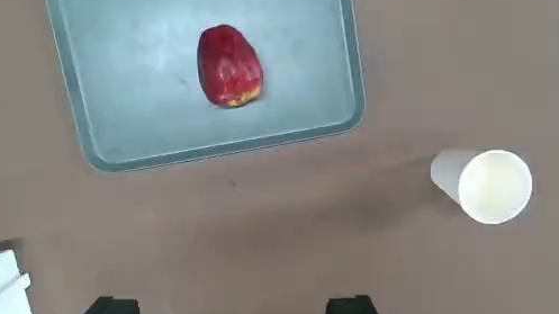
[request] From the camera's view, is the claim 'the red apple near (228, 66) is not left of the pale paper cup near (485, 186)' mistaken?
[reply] Yes
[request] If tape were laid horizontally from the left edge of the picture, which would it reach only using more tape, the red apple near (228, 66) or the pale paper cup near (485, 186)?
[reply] The pale paper cup
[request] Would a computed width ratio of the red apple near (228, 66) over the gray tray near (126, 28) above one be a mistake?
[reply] Yes
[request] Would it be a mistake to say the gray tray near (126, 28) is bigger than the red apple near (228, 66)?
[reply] No
